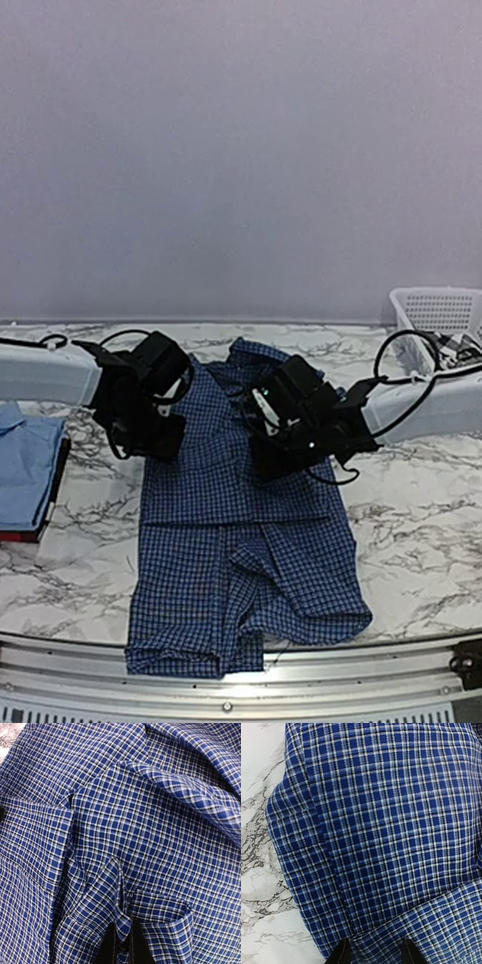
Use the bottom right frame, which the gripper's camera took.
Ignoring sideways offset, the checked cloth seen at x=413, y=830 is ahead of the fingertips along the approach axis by 2.8 cm.
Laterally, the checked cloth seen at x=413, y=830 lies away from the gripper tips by 2.0 cm to the right.
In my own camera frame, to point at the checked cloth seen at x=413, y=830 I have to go up.
